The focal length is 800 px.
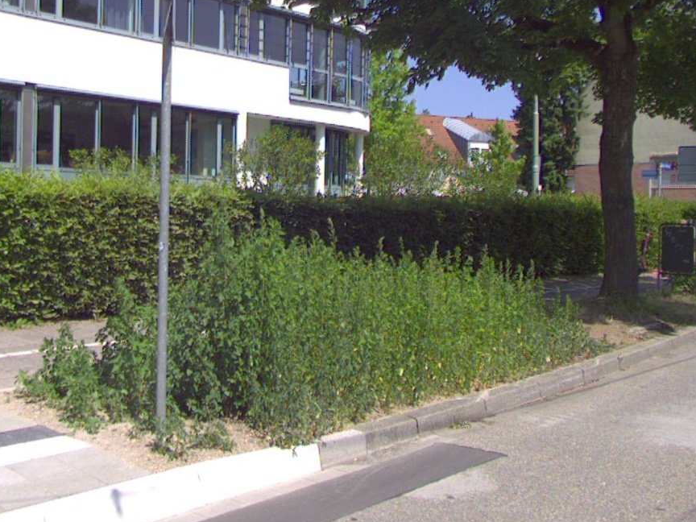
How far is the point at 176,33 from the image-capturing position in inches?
195

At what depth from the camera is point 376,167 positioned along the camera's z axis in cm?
2408

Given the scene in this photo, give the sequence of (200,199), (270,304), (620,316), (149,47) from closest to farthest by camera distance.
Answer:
(270,304), (200,199), (620,316), (149,47)

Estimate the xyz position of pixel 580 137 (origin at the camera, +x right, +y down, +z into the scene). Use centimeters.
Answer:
(1608, -859, 6161)

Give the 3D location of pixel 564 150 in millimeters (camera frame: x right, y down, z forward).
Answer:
(14981, -7727, 61518)

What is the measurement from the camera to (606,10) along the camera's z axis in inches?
497

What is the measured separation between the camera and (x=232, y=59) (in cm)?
2201

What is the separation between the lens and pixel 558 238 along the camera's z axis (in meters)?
19.4

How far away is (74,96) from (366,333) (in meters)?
13.7

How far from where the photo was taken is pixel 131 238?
9927 mm

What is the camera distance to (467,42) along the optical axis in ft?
33.3

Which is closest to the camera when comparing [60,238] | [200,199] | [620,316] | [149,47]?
[60,238]

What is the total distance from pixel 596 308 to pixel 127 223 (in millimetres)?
6705

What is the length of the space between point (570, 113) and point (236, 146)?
43.6 metres

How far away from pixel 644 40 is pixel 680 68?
1.41 metres

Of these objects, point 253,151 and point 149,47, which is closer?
point 149,47

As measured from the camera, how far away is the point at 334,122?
85.3 ft

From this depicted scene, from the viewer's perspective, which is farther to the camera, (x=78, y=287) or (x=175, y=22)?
(x=78, y=287)

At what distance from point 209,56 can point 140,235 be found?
40.8 ft

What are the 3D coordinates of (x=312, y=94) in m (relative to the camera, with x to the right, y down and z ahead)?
(-1.14, -4.92, 24.72)

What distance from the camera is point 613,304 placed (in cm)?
1267

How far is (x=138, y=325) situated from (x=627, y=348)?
596 centimetres

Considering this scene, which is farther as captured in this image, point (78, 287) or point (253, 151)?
point (253, 151)
